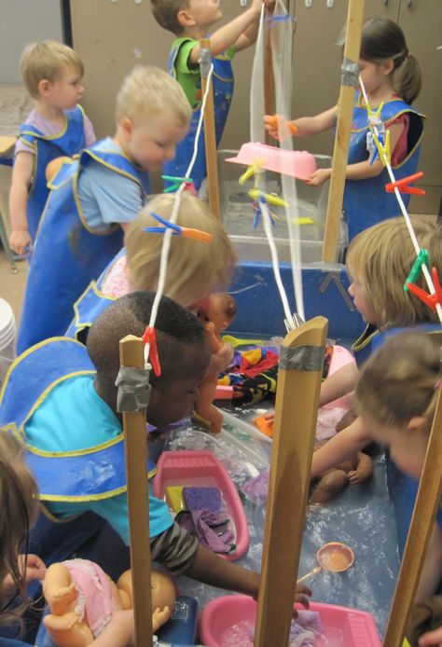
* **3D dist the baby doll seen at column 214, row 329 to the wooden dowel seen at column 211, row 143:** 0.54 m
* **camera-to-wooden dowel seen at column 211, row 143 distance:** 2.51 m
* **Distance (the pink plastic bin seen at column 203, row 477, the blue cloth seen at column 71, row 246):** 0.63 m
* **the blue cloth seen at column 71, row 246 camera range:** 2.35 m
